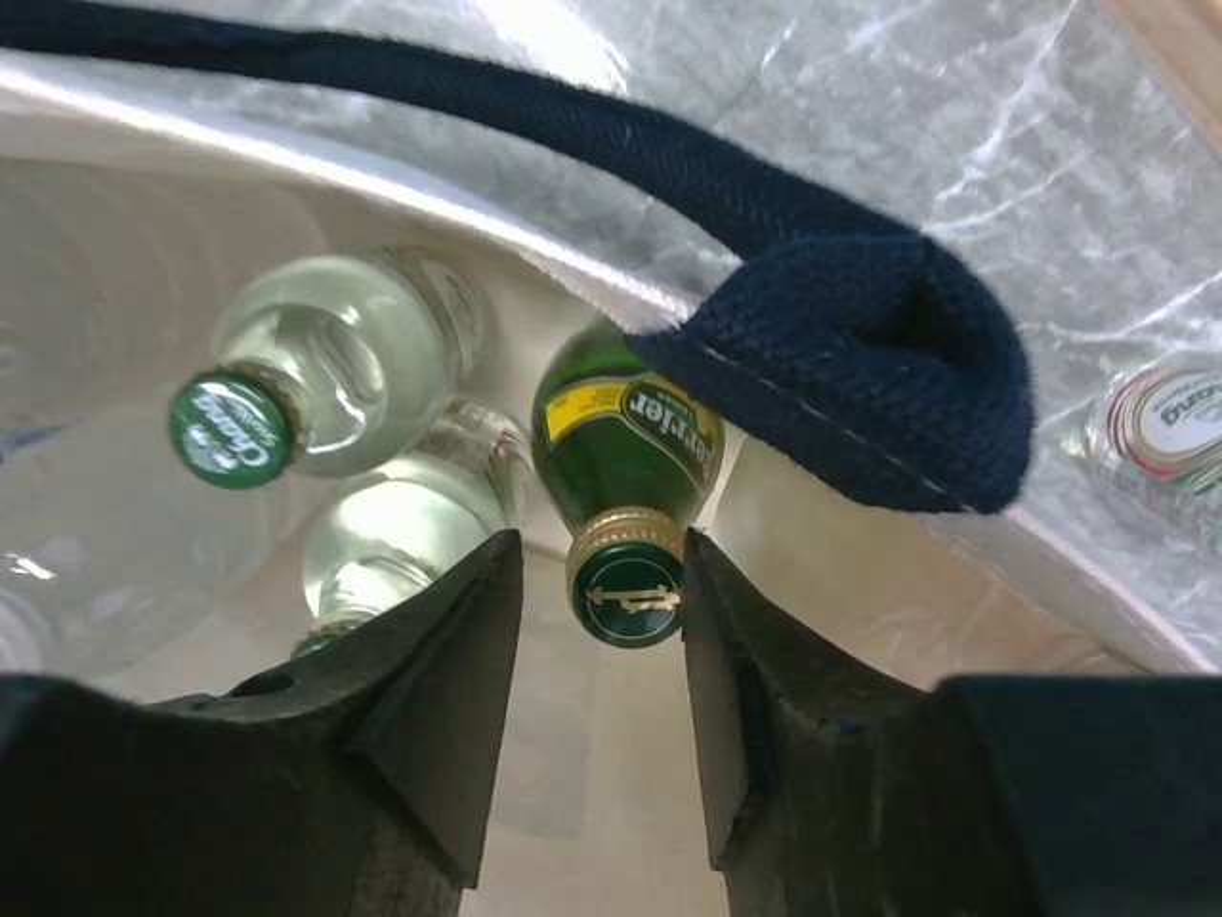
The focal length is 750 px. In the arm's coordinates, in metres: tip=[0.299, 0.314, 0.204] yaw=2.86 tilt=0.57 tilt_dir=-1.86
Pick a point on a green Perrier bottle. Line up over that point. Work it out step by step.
Green Perrier bottle: pixel (625, 447)
Where the gripper would land: (600, 530)
Error right in the picture ≈ 0.004 m
Error up in the picture ≈ 0.004 m
Picture right, in the arm's axes = (cos(yaw), sin(yaw)) = (cos(2.86), sin(2.86)) = (-0.961, 0.278)
Picture up, in the arm's axes = (-sin(yaw), cos(yaw)) = (-0.278, -0.961)
Move = error right × picture right + error up × picture up = 0.004 × (-0.961, 0.278) + 0.004 × (-0.278, -0.961) = (-0.005, -0.003) m
New position = tip + move = (0.299, 0.314) + (-0.005, -0.003) = (0.294, 0.311) m
Length of the move = √((-0.005)² + (-0.003)²) = 0.006 m
Lined up before moving (within 0.02 m)? 0.006 < 0.02, so yes
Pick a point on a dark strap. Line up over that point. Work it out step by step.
Dark strap: pixel (854, 348)
Where the gripper would land: (600, 530)
Error right in the picture ≈ 0.028 m
Error up in the picture ≈ 0.051 m
Picture right, in the arm's axes = (cos(yaw), sin(yaw)) = (cos(2.86), sin(2.86)) = (-0.961, 0.278)
Picture up, in the arm's axes = (-sin(yaw), cos(yaw)) = (-0.278, -0.961)
Move = error right × picture right + error up × picture up = 0.028 × (-0.961, 0.278) + 0.051 × (-0.278, -0.961) = (-0.041, -0.041) m
New position = tip + move = (0.299, 0.314) + (-0.041, -0.041) = (0.258, 0.273) m
Length of the move = √((-0.041)² + (-0.041)²) = 0.058 m
Lined up before moving (within 0.02 m)? 0.058 ≥ 0.02, so no
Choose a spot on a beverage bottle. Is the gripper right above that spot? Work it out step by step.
Beverage bottle: pixel (346, 352)
Where the gripper would land: (600, 530)
Error right in the picture ≈ -0.069 m
Error up in the picture ≈ 0.029 m
Picture right, in the arm's axes = (cos(yaw), sin(yaw)) = (cos(2.86), sin(2.86)) = (-0.961, 0.278)
Picture up, in the arm's axes = (-sin(yaw), cos(yaw)) = (-0.278, -0.961)
Move = error right × picture right + error up × picture up = -0.069 × (-0.961, 0.278) + 0.029 × (-0.278, -0.961) = (0.058, -0.047) m
New position = tip + move = (0.299, 0.314) + (0.058, -0.047) = (0.357, 0.267) m
Length of the move = √(0.058² + (-0.047)²) = 0.075 m
Lined up (within 0.02 m)? 0.075 ≥ 0.02, so no
